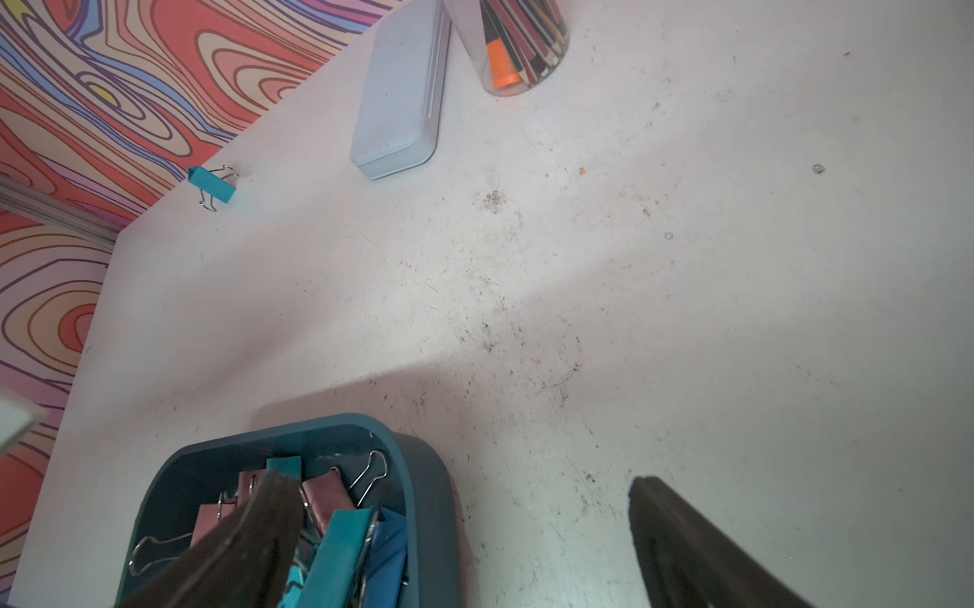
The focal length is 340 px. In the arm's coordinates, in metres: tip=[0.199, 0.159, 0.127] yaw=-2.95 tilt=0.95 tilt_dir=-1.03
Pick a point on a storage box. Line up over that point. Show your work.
Storage box: pixel (421, 494)
Spot straight below the gripper: (563, 478)
Error right in the image ≈ -0.062 m
Error up in the image ≈ -0.006 m
Image right, in the arm's axes = (cos(yaw), sin(yaw)) = (cos(-2.95), sin(-2.95)) = (-0.982, -0.190)
Image up, in the arm's axes = (-sin(yaw), cos(yaw)) = (0.190, -0.982)
Move = error right × image right + error up × image up = -0.062 × (-0.982, -0.190) + (-0.006) × (0.190, -0.982) = (0.060, 0.018) m
New position = tip + move = (0.199, 0.159) + (0.060, 0.018) = (0.259, 0.177) m
Distance to move = √(0.060² + 0.018²) = 0.063 m
Lined up to begin with (within 0.02 m)? 0.063 ≥ 0.02, so no
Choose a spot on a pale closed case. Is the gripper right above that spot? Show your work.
Pale closed case: pixel (401, 95)
Spot straight below the gripper: (563, 478)
Error right in the image ≈ -0.119 m
Error up in the image ≈ 0.321 m
Image right, in the arm's axes = (cos(yaw), sin(yaw)) = (cos(-2.95), sin(-2.95)) = (-0.982, -0.190)
Image up, in the arm's axes = (-sin(yaw), cos(yaw)) = (0.190, -0.982)
Move = error right × image right + error up × image up = -0.119 × (-0.982, -0.190) + 0.321 × (0.190, -0.982) = (0.178, -0.293) m
New position = tip + move = (0.199, 0.159) + (0.178, -0.293) = (0.377, -0.134) m
Distance to move = √(0.178² + (-0.293)²) = 0.343 m
Lined up (within 0.02 m)? 0.343 ≥ 0.02, so no
